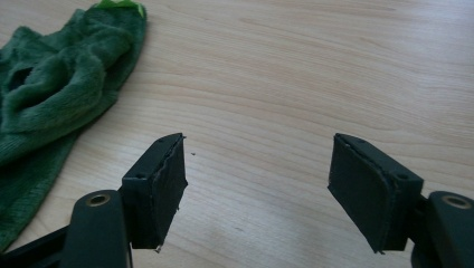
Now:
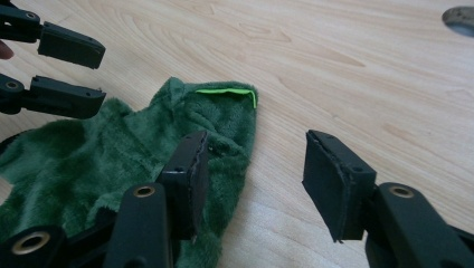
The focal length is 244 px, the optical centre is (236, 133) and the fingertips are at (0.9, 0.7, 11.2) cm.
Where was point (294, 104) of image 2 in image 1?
[177, 18]
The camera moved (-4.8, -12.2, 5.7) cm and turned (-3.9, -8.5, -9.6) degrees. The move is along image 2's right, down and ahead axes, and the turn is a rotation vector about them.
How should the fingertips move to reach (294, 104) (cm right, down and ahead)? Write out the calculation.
Match in image 1: (177, 18)
Lens distortion: small
With the camera's turn undone = (177, 18) rotated by (3.9, 8.5, 9.6) degrees = (234, -6)
Shift in y = -6 - 104 = -110 px
Pixels from centre = -6 - 133 = -139 px
Depth = (focal length * move down - pixels from centre * move ahead) / shift = (244 * (-12.2) - (-139) * 5.7) / (-110) = (-2976.8 - (-792.3)) / (-110) = -2184.5 / (-110) = 19.9 cm
Right of the camera = (x - centre x) * depth / focal length = (294 - 236) * 19.9 / 244 = 4.7 cm
Down from the camera = (y - centre y) * depth / focal length = (104 - 133) * 19.9 / 244 = -2.4 cm
Offset = (right, down, depth) - fingertips = (4.7, -2.4, 19.9) - (0.9, 0.7, 11.2) = (3.8, -3.1, 8.7) cm
Between the fingers? no
